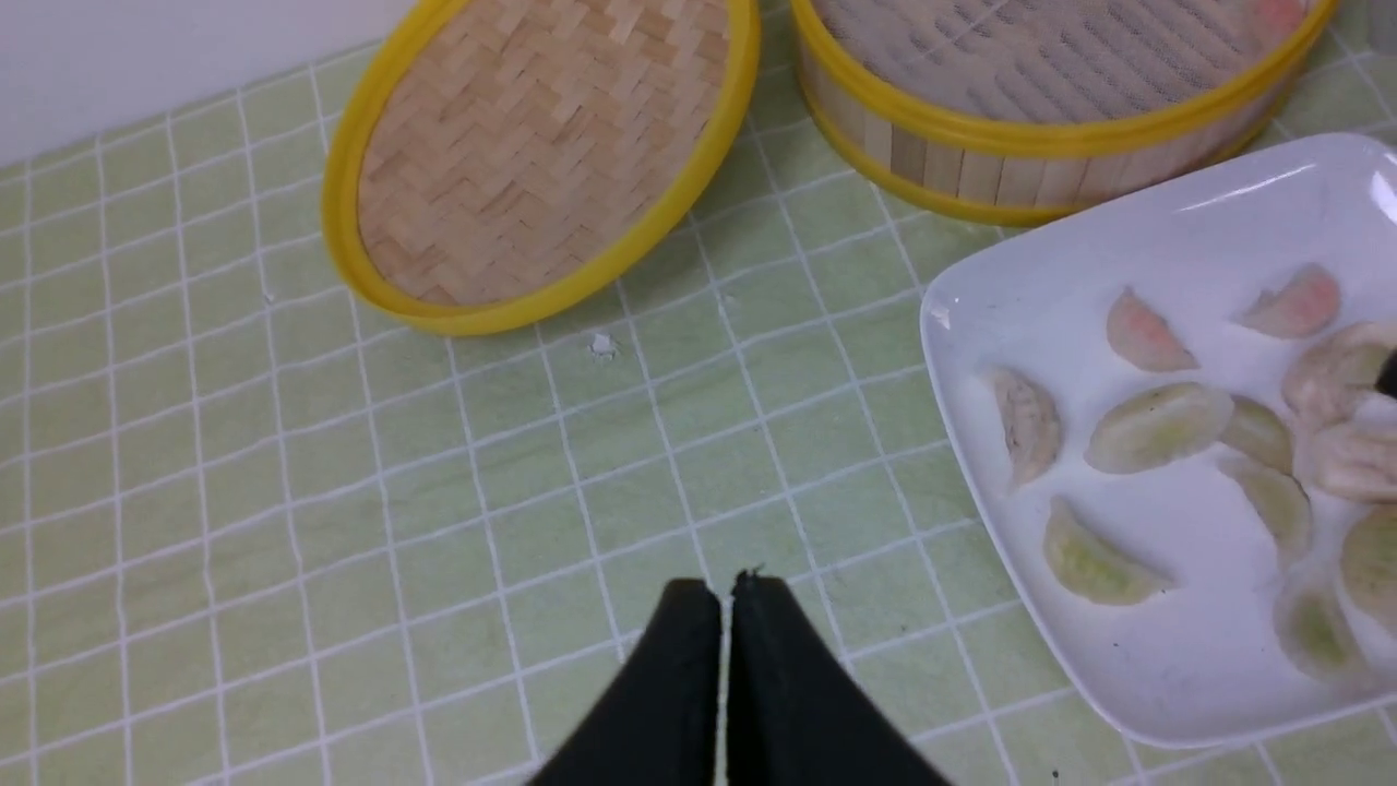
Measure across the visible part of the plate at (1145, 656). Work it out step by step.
Actual size: about 23.6 cm
Edges: (1139, 192), (1311, 721)
Apparent size = sqrt((1311 - 1139)^2 + (721 - 192)^2) = 556 px
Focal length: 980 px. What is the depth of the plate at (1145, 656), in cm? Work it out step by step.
Distance = focal length * actual size / apparent size = 980 * 23.6 / 556 = 41.6 cm
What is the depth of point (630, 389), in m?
0.489
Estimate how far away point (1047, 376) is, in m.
0.451
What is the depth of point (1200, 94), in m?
0.427
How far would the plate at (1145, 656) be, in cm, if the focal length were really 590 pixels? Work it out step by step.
Distance = focal length * actual size / apparent size = 590 * 23.6 / 556 = 25.0 cm
